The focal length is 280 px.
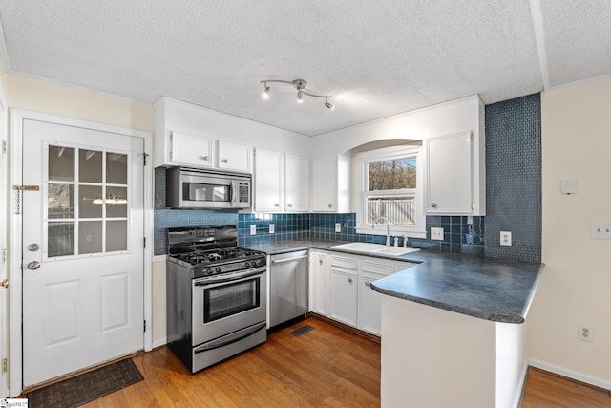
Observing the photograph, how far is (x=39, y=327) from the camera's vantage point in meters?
2.20

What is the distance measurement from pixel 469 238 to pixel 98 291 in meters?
3.46

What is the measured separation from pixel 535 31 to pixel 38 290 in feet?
12.4

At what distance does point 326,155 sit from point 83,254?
2.77m

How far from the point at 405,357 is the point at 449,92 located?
211 centimetres

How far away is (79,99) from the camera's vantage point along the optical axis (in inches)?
93.9

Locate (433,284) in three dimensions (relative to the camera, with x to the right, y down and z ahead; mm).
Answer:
(786, 491, 1740)

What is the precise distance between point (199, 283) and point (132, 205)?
100 centimetres

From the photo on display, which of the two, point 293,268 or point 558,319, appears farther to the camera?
point 293,268

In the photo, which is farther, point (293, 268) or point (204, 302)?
point (293, 268)

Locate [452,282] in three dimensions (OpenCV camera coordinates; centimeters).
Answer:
(93, 50, 180)

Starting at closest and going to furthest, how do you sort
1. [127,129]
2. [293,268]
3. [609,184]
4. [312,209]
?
[609,184] < [127,129] < [293,268] < [312,209]

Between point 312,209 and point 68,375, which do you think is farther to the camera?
point 312,209

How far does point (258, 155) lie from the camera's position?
3352mm

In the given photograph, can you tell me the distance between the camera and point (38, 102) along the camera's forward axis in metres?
2.21

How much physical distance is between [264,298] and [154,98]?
2.19m

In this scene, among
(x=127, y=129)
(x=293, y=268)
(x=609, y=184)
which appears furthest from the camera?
(x=293, y=268)

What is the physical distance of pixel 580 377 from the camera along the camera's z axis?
7.34ft

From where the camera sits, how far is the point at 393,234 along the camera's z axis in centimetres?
338

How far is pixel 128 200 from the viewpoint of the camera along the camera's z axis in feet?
8.66

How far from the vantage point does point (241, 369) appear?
8.03 ft

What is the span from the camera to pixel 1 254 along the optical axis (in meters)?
1.90

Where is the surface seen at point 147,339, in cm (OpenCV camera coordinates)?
(-151, 129, 271)
